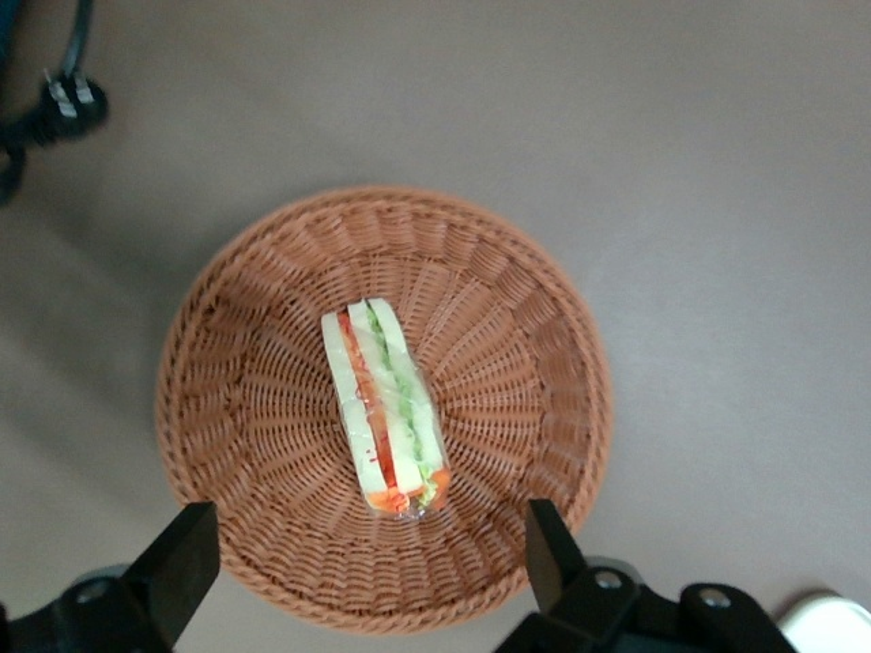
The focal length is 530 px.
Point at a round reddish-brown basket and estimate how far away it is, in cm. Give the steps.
Location: (517, 369)
Edges: (229, 570), (537, 245)
Size in the image = √((537 - 229)² + (570 - 245)²) = 448 px
Actual size ≈ 29.3 cm
Depth = focal length · actual size / size in the image = 530 · 29.3 / 448 = 34.7 cm
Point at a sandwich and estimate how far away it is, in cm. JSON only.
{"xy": [384, 410], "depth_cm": 29.5}
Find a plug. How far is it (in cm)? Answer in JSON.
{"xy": [61, 102], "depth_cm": 34.8}
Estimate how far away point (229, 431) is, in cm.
37.4
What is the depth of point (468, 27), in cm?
36.6
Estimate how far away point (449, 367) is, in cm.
37.6
